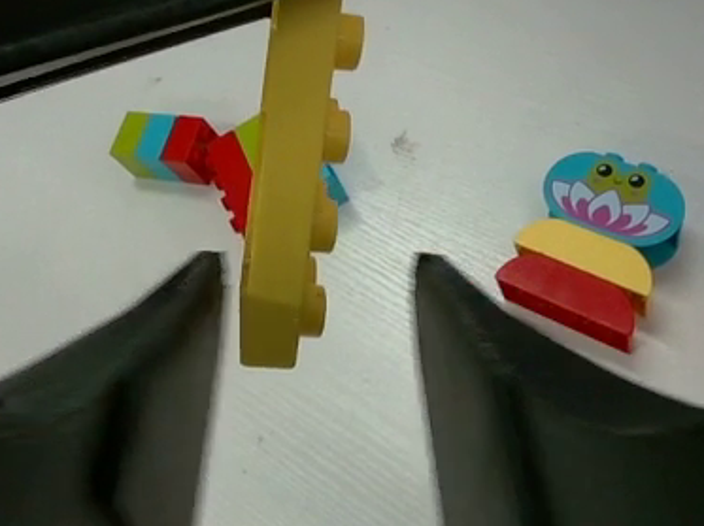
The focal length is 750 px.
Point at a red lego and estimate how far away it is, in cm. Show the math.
Location: (580, 300)
Edges: (502, 266), (634, 325)
Apparent span = sqrt((634 - 502)^2 + (325 - 266)^2) = 145 px
Physical span ≈ 6.0 cm
Depth = focal length * physical span / apparent span = 750 * 6.0 / 145 = 31.0 cm
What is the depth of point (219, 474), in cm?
36.9
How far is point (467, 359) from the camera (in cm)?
9.5
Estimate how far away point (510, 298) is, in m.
0.355
